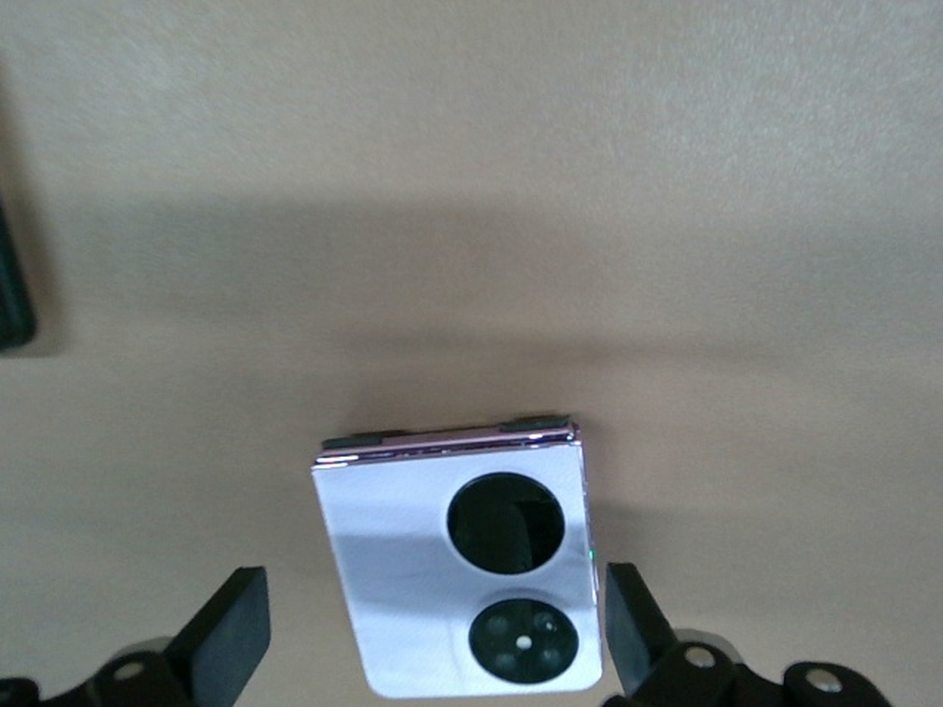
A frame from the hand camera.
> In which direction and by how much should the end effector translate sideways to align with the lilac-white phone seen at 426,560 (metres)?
0.004 meters left
